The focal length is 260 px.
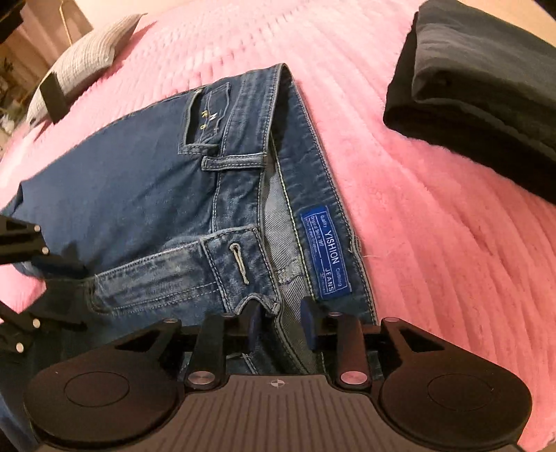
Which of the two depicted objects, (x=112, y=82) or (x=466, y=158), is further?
(x=112, y=82)

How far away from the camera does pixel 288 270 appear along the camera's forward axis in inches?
5.99

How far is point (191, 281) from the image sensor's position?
0.152m

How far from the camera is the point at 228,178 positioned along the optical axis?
0.631 ft

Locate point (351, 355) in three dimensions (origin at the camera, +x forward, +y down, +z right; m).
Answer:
(0.066, 0.034, 0.023)

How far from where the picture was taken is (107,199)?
0.224 meters

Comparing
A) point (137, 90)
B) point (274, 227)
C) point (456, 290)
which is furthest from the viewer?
point (137, 90)

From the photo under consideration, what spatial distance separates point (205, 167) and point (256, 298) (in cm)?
11.5

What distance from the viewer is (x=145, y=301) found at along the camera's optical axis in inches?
6.20

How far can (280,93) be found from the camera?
21.9 cm

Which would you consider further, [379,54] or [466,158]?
[379,54]

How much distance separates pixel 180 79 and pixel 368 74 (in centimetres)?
25.0

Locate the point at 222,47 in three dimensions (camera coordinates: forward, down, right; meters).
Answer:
(0.320, -0.296, -0.076)

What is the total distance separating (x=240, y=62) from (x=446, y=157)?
0.269m

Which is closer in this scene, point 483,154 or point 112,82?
point 483,154

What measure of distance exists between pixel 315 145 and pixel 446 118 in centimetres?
11.5

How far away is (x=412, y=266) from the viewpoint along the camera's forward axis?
0.456ft

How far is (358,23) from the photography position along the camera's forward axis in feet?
0.904

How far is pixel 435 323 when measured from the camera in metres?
0.122

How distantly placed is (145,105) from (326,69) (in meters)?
0.245

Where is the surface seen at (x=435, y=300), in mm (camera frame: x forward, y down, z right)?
(127, 38, 97)

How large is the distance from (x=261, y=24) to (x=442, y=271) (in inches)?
17.80

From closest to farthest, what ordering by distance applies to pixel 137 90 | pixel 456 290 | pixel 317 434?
1. pixel 317 434
2. pixel 456 290
3. pixel 137 90
